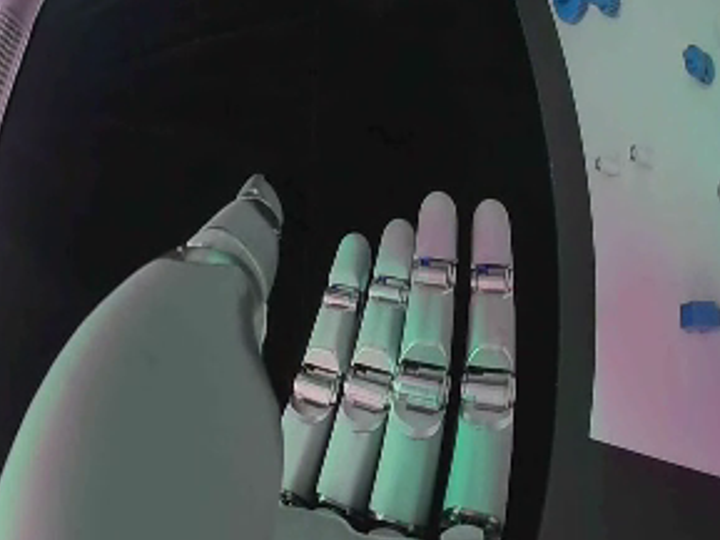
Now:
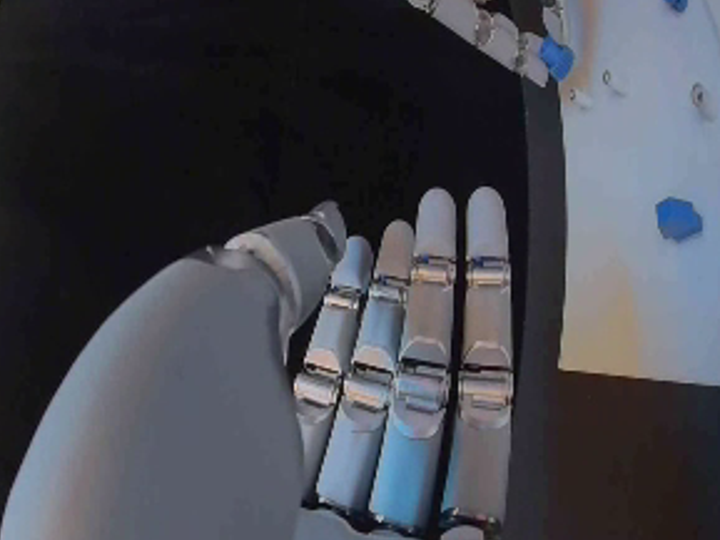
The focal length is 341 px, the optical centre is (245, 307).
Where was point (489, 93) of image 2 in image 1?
[508, 122]
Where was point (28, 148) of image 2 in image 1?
[57, 217]
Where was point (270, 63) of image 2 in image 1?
[289, 119]
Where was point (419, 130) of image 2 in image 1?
[442, 172]
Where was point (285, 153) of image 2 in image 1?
[310, 211]
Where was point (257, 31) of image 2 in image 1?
[274, 87]
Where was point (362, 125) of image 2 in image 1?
[385, 175]
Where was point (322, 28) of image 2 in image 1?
[338, 77]
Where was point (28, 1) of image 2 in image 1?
[47, 69]
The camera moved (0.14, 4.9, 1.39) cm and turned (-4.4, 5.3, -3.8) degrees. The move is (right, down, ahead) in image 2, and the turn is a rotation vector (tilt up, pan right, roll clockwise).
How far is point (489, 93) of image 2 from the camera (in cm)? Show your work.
Match in image 1: (508, 122)
Lens distortion: too large to triangulate
Depth ≈ 57.5 cm
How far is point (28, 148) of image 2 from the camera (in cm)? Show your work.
Match in image 1: (57, 217)
Lens distortion: too large to triangulate
Depth ≈ 85.2 cm
